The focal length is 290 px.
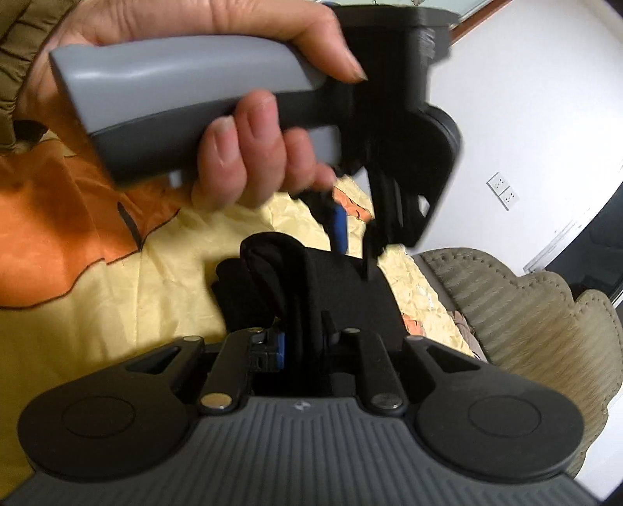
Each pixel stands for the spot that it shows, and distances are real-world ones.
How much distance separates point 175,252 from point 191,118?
82 millimetres

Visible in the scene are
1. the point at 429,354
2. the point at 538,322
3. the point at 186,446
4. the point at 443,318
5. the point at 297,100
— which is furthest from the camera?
the point at 538,322

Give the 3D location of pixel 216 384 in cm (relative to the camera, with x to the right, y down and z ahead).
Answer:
(-2.1, 3.2, 6.2)

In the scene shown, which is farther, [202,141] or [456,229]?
[456,229]

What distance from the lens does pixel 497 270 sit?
114.9cm

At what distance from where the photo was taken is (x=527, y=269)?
1111 mm

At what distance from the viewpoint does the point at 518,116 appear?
1067 mm

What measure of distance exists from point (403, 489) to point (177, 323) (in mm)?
115

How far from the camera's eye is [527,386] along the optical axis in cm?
5.0

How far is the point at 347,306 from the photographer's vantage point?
165 millimetres

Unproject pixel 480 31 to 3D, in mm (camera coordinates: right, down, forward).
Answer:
(1028, -1262, 1076)

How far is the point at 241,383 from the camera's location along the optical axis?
0.063 m

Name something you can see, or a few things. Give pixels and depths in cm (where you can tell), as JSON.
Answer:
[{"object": "yellow bedspread", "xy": [156, 280], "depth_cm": 12.5}, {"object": "black pants", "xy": [319, 284]}]

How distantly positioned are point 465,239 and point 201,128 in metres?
1.418

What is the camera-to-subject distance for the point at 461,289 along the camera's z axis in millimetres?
1227

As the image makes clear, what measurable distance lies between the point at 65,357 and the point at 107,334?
2.1 centimetres

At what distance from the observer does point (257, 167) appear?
0.107 meters

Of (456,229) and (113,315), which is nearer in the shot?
(113,315)
